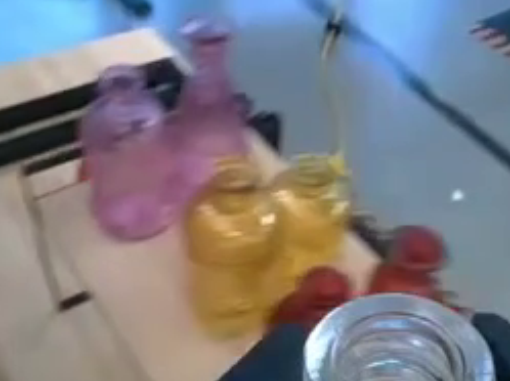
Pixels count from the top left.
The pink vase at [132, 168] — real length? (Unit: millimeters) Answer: Around 123 mm, longest side.
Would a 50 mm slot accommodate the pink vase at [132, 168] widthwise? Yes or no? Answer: No
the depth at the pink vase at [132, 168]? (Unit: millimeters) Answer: That's 464 mm.
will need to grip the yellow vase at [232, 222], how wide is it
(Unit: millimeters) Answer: Around 54 mm across.
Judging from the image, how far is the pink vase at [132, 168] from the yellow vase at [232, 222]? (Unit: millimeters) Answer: About 111 mm apart.
